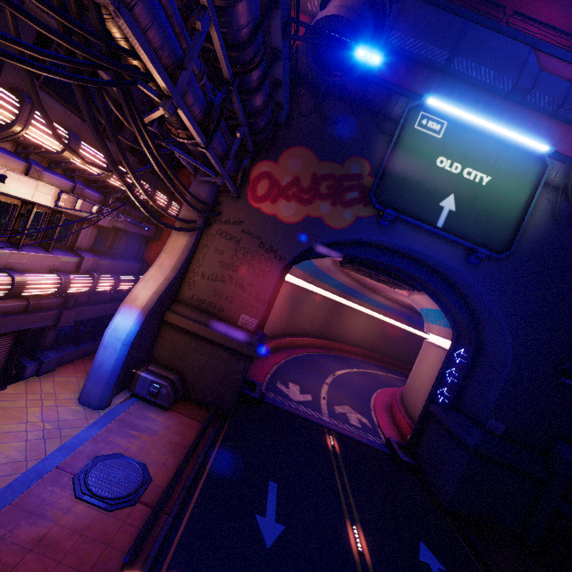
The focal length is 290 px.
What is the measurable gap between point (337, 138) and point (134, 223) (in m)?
11.0

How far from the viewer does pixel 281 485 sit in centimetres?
1198

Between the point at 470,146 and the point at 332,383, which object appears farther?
the point at 332,383

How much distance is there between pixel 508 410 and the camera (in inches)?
599

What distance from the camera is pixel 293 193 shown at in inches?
594

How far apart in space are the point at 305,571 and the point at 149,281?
463 inches

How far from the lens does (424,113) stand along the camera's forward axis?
1427cm

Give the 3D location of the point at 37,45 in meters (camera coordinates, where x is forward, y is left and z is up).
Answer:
(7.78, 6.77, 6.55)

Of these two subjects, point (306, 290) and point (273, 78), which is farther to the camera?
point (306, 290)

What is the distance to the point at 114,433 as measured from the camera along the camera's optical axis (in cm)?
1080

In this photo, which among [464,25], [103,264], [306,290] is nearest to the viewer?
[103,264]

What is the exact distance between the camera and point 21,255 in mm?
9266

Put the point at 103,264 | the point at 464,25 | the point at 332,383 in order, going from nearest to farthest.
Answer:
the point at 103,264, the point at 464,25, the point at 332,383

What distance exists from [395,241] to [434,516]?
45.8 ft

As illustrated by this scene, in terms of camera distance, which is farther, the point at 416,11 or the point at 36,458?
the point at 416,11

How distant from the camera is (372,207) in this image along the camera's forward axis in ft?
49.4

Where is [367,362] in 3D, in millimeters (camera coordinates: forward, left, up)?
(49562, -14172, -13242)

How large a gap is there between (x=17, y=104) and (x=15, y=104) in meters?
0.05

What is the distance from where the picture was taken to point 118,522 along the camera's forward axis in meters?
7.79

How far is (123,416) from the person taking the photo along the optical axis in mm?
11883

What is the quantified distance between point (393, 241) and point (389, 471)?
13.3m

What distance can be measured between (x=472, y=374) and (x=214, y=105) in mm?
19544

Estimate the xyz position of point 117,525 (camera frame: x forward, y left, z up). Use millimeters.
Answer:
(7719, 4547, -6452)
